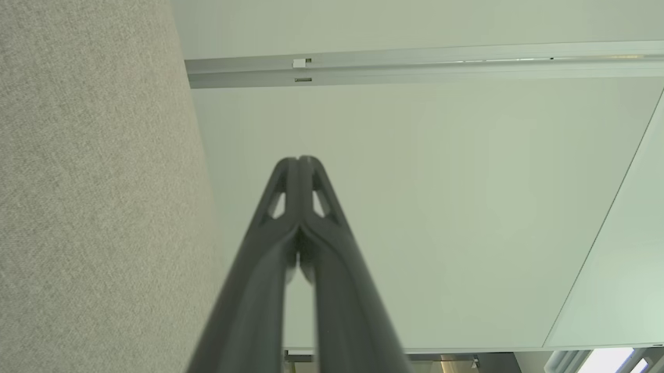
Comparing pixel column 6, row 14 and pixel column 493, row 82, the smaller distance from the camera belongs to pixel column 6, row 14.
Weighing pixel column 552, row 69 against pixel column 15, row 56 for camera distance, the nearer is pixel column 15, row 56.
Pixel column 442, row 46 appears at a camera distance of 29.5 inches.
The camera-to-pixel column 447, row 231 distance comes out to 41.7 inches.
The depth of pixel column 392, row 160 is 35.9 inches.
